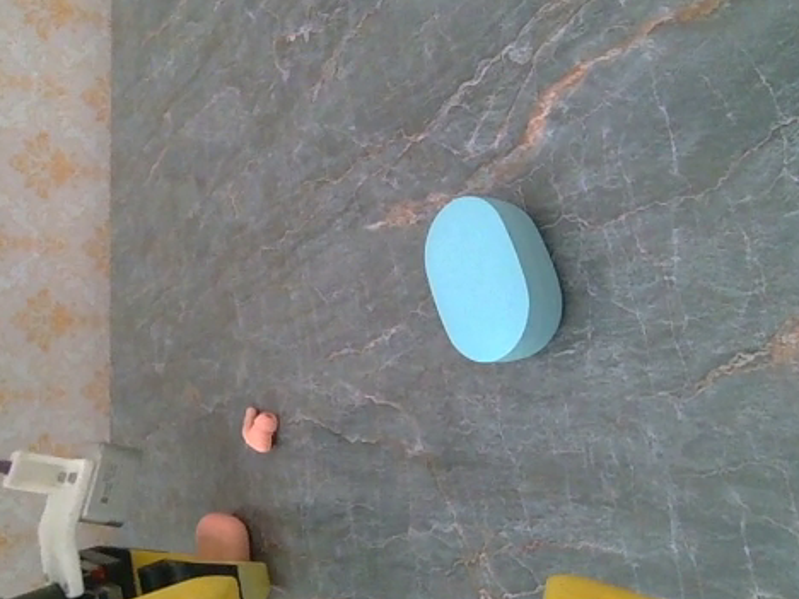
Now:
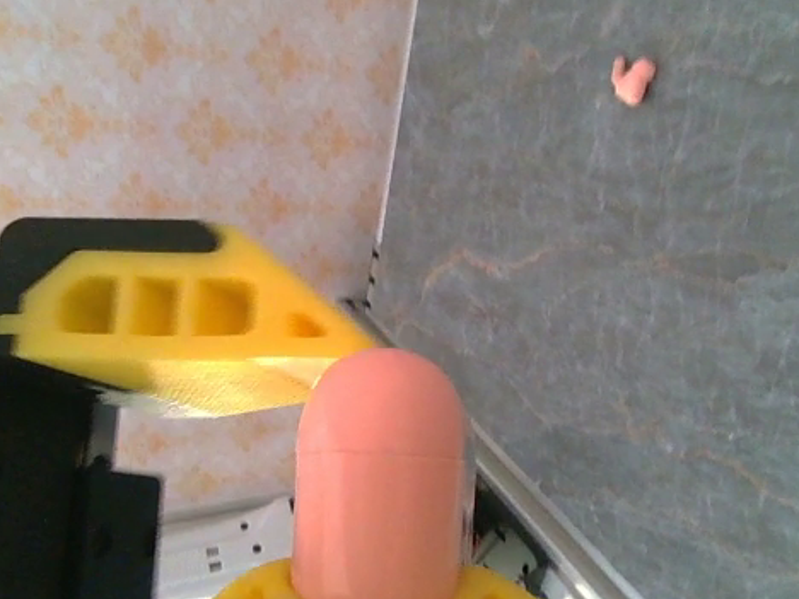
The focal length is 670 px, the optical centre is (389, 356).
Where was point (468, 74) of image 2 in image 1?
[153, 404]
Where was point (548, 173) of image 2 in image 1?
[223, 507]
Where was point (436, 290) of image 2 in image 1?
out of view
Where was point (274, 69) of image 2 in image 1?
out of view
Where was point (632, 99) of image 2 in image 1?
[262, 449]
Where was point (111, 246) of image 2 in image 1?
moved
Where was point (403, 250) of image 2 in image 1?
hidden
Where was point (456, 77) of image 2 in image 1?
[145, 406]
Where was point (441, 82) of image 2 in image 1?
[135, 409]
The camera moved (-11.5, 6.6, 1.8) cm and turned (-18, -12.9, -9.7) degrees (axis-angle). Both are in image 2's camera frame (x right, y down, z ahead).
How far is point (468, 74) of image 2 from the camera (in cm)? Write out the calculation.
Same point in image 1: (153, 404)
Lens distortion: small
With the camera's turn undone = (153, 404) rotated by (18, 12.9, 9.7) degrees = (321, 166)
Shift in x = 321 - 468 = -147 px
Pixels from centre = 321 - 389 = -68 px
Depth = (focal length · move right - pixels from centre · move ahead) / shift = (670 · (-11.5) - (-68) · 1.8) / (-147) = (-7705 - (-122.4)) / (-147) = -7582.6 / (-147) = 51.6 cm
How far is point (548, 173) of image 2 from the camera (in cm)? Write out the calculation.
Same point in image 1: (223, 507)
Lens distortion: small
With the camera's turn undone = (223, 507) rotated by (18, 12.9, 9.7) degrees = (375, 276)
Shift in x = 375 - 548 = -173 px
Pixels from centre = 375 - 389 = -14 px
Depth = (focal length · move right - pixels from centre · move ahead) / shift = (670 · (-11.5) - (-14) · 1.8) / (-173) = (-7705 - (-25.2)) / (-173) = -7679.8 / (-173) = 44.4 cm
